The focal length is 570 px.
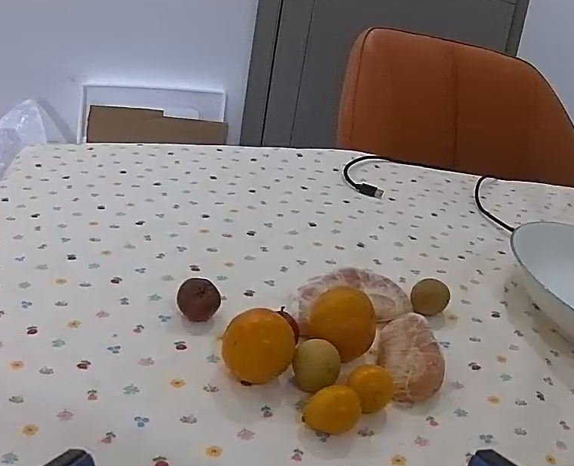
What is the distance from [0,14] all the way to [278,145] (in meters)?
1.01

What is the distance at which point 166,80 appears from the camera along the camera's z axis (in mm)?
1712

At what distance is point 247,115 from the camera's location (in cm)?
178.7

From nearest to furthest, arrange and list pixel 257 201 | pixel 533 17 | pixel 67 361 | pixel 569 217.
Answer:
pixel 67 361, pixel 257 201, pixel 569 217, pixel 533 17

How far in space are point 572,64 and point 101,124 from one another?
1.43 m

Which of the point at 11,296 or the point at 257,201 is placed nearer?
the point at 11,296

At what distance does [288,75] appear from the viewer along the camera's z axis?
174.9cm

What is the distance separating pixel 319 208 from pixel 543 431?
28.5 centimetres

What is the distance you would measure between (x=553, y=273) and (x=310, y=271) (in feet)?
0.71

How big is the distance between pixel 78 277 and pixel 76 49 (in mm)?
1503

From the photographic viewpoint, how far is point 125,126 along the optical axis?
1.69m

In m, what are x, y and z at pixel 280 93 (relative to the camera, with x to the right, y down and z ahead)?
(-0.019, -0.447, 1.768)

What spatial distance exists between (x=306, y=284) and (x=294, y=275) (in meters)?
0.01

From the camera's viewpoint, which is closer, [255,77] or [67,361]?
[67,361]

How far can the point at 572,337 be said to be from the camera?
355mm

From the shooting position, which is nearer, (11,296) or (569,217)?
(11,296)

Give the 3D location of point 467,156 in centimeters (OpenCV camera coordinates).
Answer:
(27.6, -12.2, 83.7)

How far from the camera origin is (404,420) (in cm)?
27.6

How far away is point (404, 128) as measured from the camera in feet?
2.46

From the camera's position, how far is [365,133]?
686 millimetres

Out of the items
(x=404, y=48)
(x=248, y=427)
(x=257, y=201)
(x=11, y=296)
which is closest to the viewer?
(x=248, y=427)

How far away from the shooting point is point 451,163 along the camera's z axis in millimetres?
833

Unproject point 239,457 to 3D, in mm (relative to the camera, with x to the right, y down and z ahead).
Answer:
(-21, 100, 240)
